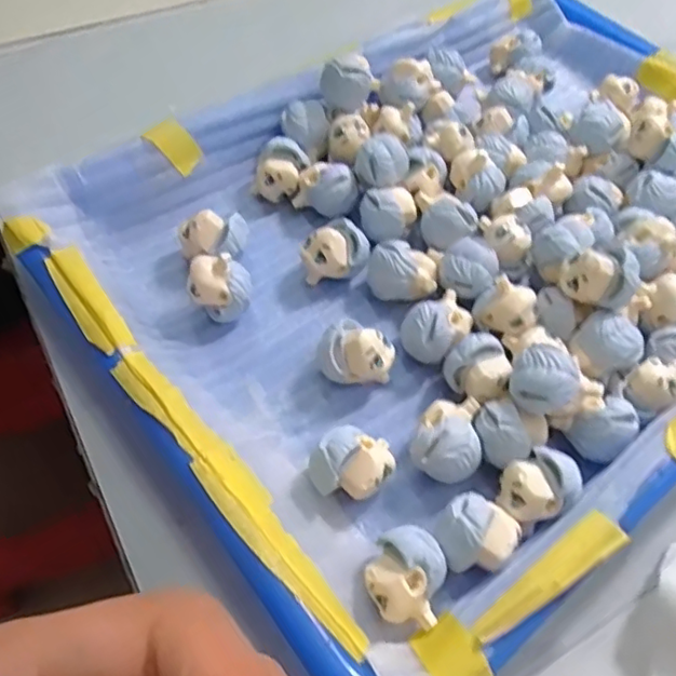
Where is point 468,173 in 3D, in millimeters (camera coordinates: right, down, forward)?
(58, -74, 287)

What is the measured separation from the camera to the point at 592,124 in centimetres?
29.9

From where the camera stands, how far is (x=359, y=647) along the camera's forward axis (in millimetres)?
176

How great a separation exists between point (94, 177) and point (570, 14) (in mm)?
284

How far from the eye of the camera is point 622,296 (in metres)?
0.236

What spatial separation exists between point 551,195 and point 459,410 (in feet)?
0.398

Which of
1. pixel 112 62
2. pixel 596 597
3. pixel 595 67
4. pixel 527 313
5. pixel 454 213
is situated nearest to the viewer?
pixel 596 597

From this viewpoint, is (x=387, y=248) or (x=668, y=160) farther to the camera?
(x=668, y=160)

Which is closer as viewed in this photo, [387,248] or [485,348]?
[485,348]

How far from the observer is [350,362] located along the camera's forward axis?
9.20 inches

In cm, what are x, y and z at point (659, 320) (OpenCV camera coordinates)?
(13.0, -0.7, 25.5)

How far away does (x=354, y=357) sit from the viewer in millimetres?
233

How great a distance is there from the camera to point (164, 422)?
20.8cm

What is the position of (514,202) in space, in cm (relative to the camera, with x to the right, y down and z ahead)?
(7.7, -5.9, 27.8)

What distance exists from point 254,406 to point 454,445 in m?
0.076

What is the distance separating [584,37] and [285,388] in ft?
0.910

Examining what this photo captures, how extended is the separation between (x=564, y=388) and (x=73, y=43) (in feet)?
1.133

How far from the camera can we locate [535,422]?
0.221 metres

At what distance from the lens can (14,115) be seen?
0.402 m

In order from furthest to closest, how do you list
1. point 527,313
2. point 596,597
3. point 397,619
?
point 527,313 > point 596,597 > point 397,619

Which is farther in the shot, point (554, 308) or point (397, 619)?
point (554, 308)

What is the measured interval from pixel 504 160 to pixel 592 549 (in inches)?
7.16

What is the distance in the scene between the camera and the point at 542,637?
202mm
